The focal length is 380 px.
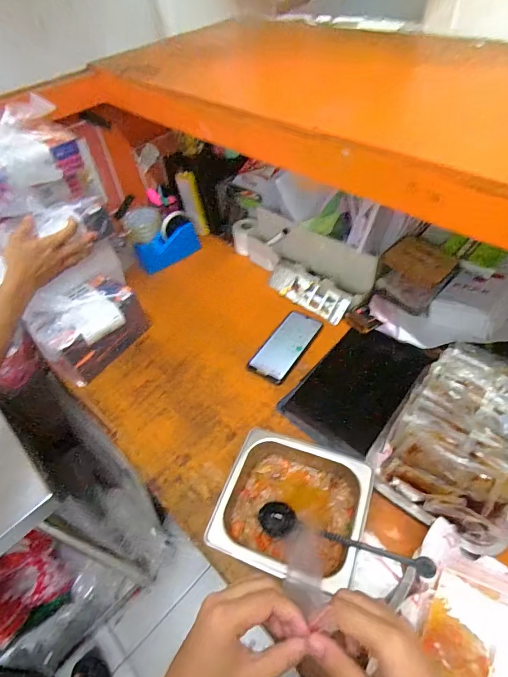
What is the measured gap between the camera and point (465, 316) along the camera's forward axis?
0.709m

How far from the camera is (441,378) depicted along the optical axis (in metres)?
0.596

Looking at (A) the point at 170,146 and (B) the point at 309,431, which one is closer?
(B) the point at 309,431

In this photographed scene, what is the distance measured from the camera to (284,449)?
1.844ft

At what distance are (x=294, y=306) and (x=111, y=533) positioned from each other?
82.3 centimetres

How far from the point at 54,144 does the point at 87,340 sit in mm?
365

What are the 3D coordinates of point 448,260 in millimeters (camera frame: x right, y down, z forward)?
(367, -147, 726)

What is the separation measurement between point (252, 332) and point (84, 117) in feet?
1.994

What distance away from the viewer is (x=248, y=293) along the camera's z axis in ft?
2.959

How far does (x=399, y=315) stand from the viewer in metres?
0.751

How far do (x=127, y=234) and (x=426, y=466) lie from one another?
80.3 cm

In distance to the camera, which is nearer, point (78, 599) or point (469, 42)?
point (469, 42)

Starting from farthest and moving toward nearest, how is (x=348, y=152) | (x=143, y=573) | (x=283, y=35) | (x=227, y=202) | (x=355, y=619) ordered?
1. (x=143, y=573)
2. (x=227, y=202)
3. (x=283, y=35)
4. (x=348, y=152)
5. (x=355, y=619)

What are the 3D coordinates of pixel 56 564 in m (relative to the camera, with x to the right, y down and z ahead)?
(-0.527, 0.603, 1.026)

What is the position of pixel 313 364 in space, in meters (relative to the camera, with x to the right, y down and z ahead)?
(0.113, 0.049, 0.728)

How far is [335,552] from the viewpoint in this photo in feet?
1.531

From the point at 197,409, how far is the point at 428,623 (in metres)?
0.441

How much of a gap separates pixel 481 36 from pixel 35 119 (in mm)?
763

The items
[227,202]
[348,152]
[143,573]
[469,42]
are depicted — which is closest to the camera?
[348,152]

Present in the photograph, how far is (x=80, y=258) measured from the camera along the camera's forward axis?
2.438 feet

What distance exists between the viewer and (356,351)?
732 millimetres

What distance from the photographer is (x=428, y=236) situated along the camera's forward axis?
81.6 cm

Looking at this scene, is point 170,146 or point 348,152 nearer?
point 348,152
